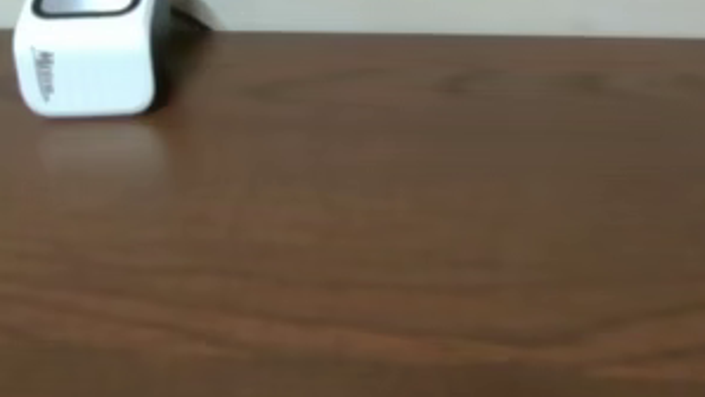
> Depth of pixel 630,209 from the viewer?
40.2 cm.
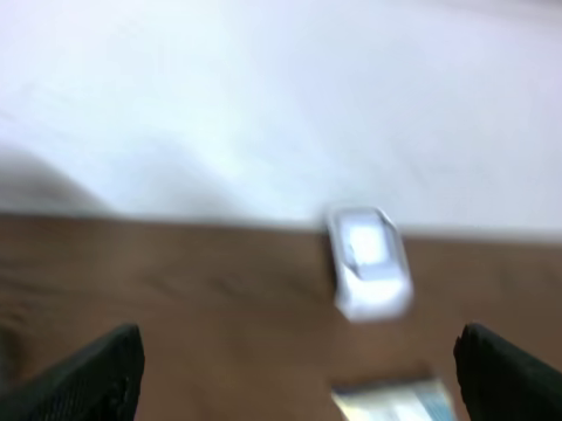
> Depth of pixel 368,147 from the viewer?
46.4 cm.
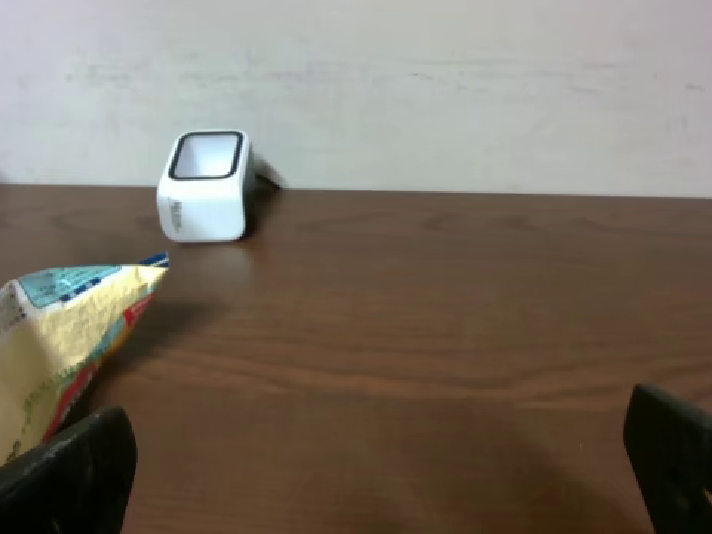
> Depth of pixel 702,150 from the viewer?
52.8 cm.
